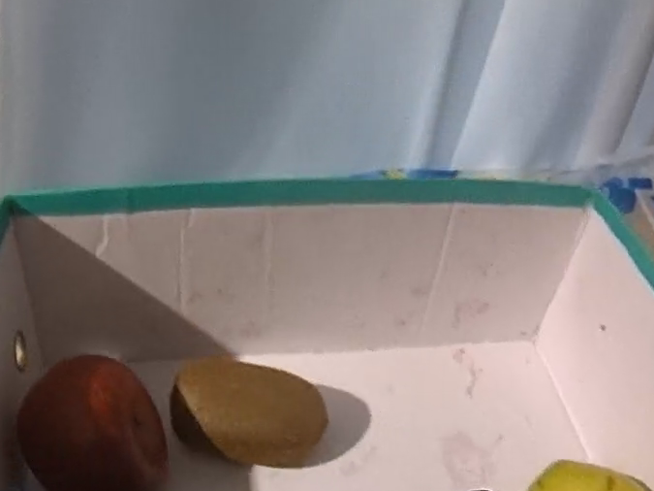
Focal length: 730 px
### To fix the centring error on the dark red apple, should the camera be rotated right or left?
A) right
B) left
B) left

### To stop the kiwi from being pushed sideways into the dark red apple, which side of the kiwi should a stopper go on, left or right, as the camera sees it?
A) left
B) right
A) left

